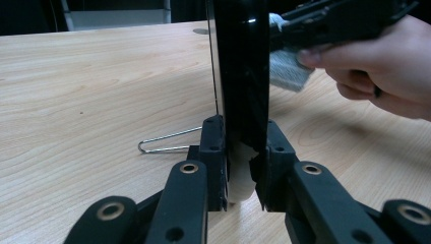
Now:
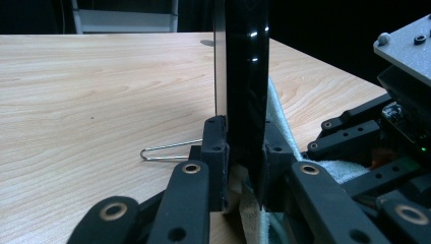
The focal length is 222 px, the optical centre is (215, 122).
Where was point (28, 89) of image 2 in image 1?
[14, 89]
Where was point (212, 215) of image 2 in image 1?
hidden
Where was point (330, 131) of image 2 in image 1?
moved
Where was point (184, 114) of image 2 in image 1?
[178, 103]
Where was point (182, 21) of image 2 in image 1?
[176, 15]
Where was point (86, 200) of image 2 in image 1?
[76, 197]
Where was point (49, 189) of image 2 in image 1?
[36, 188]
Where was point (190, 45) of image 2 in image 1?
[182, 34]
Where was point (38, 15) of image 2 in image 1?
[29, 20]
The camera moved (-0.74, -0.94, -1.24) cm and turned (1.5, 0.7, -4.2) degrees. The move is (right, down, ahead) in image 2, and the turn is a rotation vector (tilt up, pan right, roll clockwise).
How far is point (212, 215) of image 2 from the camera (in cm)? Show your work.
Same point in image 1: hidden, so can't triangulate
Depth by eye ~ 17.7 cm
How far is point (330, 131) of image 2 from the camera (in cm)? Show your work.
Same point in image 1: it moved, so can't triangulate
Depth by eye ~ 17.4 cm
